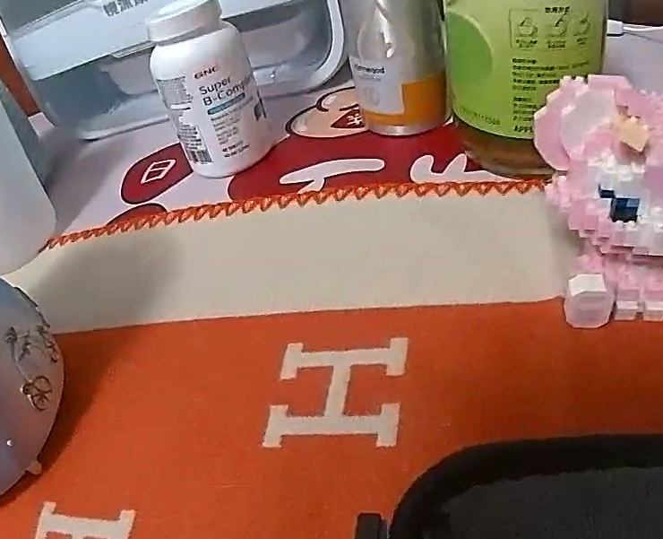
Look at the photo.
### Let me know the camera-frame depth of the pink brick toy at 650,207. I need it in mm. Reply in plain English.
Relative to the camera, the pink brick toy at 650,207 sits at a depth of 152 mm.

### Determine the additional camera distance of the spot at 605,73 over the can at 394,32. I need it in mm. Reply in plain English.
Relative to the camera, the spot at 605,73 is deeper than the can at 394,32 by 68 mm.

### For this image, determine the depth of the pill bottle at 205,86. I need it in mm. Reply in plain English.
The range from the camera to the pill bottle at 205,86 is 272 mm.

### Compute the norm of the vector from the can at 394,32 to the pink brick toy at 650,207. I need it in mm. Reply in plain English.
Measured point to point, the can at 394,32 and the pink brick toy at 650,207 are 163 mm apart.

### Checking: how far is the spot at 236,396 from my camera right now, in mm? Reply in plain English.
From where the picture was taken, the spot at 236,396 is about 196 mm away.

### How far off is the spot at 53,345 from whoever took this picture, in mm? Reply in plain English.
The estimated depth of the spot at 53,345 from the camera is 207 mm.

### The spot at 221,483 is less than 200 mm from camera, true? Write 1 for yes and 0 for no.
1

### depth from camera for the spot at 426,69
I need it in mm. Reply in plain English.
Seen from the camera, the spot at 426,69 lies at a depth of 275 mm.

